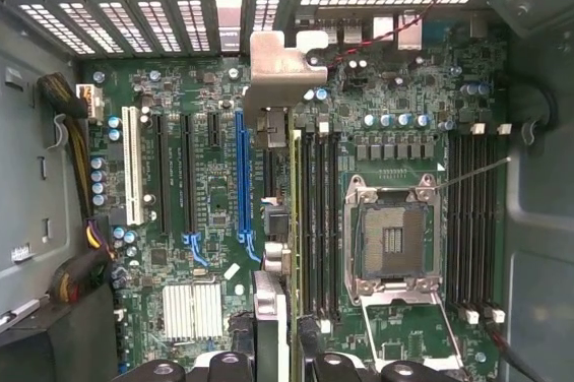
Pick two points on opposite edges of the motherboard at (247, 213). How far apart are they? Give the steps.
True size ~ 30.7 cm
Edge pixels: (108, 218), (503, 204)
Size in pixels = sqrt((503 - 108)**2 + (218 - 204)**2) = 395 px
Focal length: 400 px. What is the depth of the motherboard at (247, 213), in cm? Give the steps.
Distance = focal length * true size / size in pixels = 400 * 30.7 / 395 = 31.1 cm
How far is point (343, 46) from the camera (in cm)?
29.0
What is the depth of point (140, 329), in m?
0.31
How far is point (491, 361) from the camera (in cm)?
32.4
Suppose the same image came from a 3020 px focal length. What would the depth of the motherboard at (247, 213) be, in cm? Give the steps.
Distance = focal length * true size / size in pixels = 3020 * 30.7 / 395 = 234.7 cm
